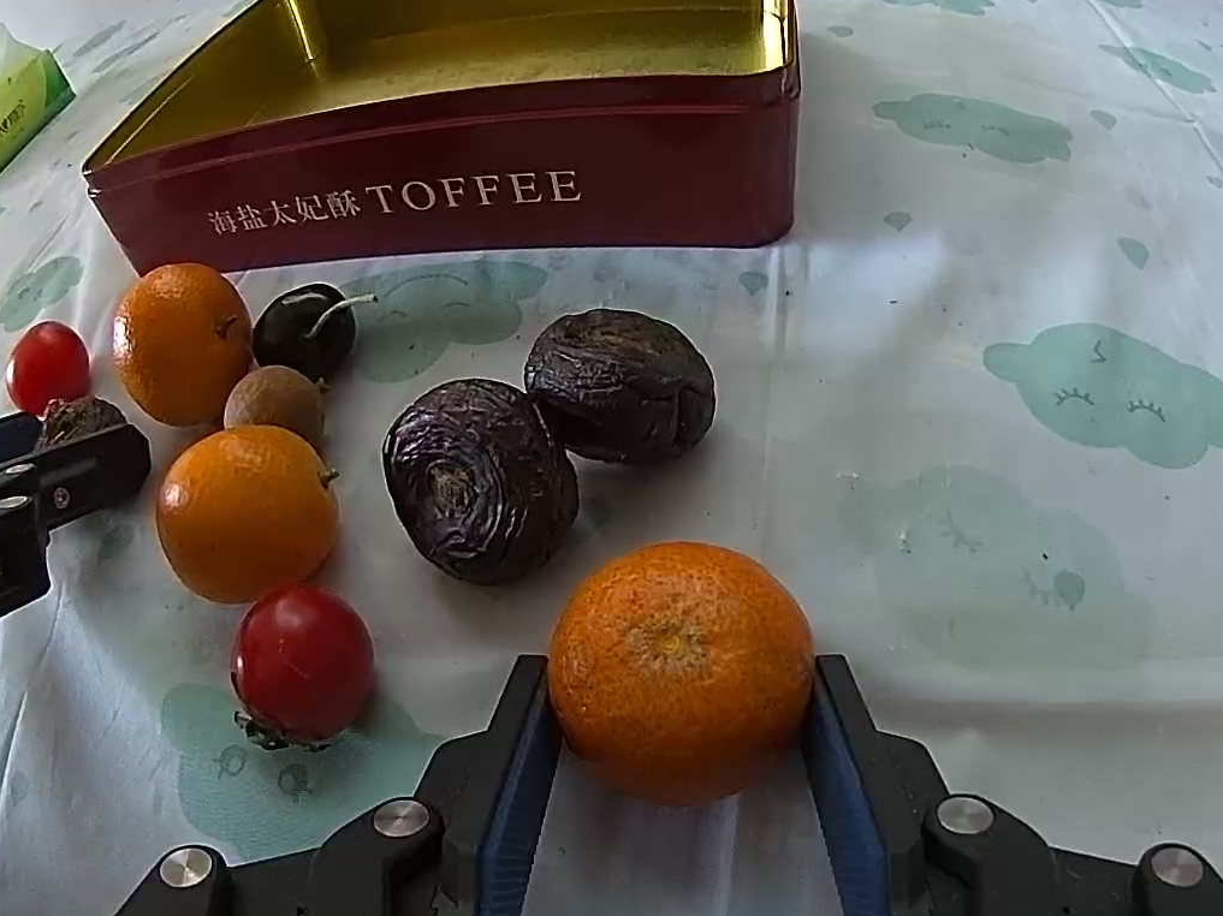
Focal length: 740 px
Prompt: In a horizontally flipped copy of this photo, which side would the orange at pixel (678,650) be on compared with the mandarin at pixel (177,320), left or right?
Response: left

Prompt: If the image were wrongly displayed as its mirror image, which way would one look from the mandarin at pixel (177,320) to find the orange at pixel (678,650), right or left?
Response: left

